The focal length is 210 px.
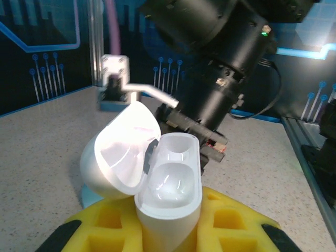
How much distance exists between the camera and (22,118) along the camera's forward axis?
512 millimetres

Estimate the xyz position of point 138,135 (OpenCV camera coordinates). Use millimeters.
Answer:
(-12, 4, 85)

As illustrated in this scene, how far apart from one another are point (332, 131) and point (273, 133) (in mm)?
198

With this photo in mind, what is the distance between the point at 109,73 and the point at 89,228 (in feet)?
0.465

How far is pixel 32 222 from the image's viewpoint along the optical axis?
0.258 metres

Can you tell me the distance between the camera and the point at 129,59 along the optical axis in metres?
0.805

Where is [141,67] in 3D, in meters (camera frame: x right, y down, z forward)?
(-0.102, -0.228, 0.800)

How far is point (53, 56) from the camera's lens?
2.156 ft

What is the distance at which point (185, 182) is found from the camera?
72 millimetres

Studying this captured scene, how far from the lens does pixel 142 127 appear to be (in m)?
0.092

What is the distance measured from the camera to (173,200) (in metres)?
0.065

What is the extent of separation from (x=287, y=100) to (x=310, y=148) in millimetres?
236

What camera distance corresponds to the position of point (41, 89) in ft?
2.103

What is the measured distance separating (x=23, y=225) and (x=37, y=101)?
49.1 cm

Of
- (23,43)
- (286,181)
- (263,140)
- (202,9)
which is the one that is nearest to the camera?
(202,9)

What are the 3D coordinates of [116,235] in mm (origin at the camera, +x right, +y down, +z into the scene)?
(-14, 30, 56)

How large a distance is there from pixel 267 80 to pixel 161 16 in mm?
620

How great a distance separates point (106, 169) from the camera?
55 mm

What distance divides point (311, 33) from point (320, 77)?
13.4cm

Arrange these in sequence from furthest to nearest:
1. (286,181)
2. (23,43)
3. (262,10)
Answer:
1. (23,43)
2. (286,181)
3. (262,10)

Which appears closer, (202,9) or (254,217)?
(254,217)

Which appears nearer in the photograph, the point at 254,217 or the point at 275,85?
the point at 254,217

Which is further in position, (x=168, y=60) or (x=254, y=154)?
(x=168, y=60)
